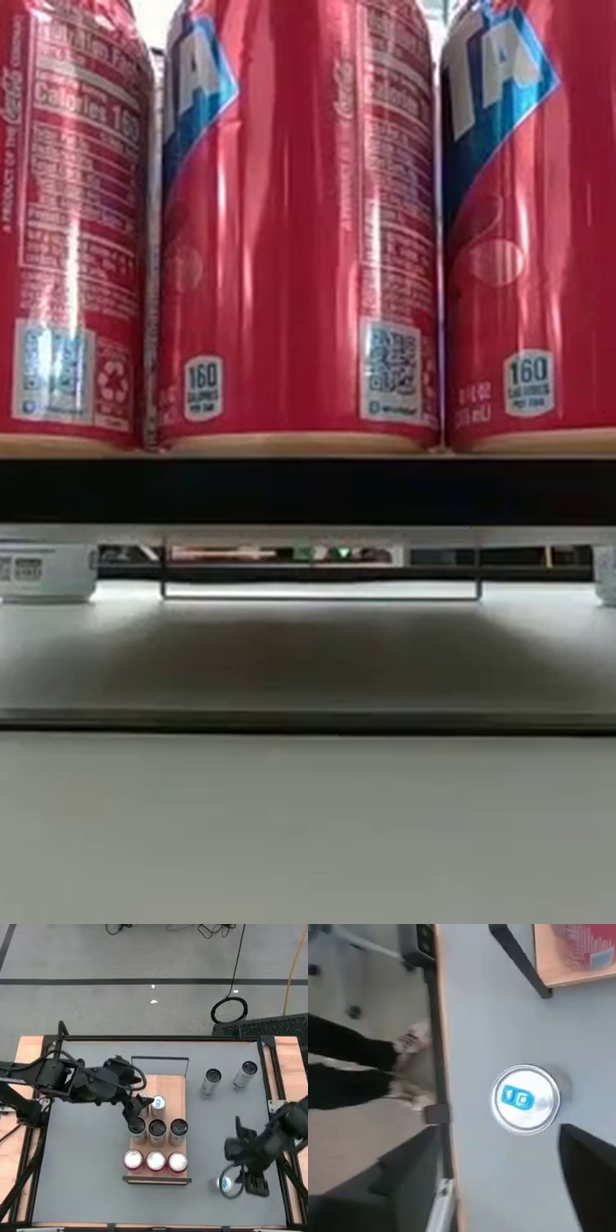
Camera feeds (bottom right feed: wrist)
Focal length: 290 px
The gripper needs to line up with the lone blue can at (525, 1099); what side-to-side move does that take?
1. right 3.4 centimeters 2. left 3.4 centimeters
1
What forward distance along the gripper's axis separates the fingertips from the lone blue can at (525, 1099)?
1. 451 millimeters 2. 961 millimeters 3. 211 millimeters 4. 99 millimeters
4
